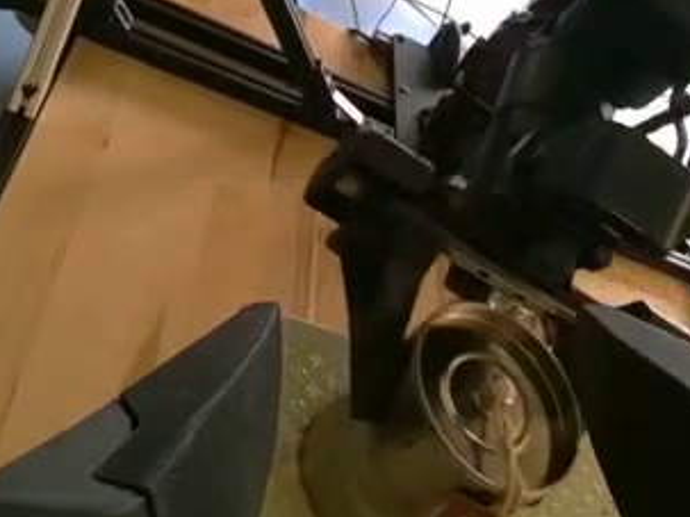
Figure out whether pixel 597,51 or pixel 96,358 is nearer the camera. pixel 597,51
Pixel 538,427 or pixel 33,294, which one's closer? pixel 538,427
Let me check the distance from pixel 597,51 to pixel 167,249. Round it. approximately 34 centimeters
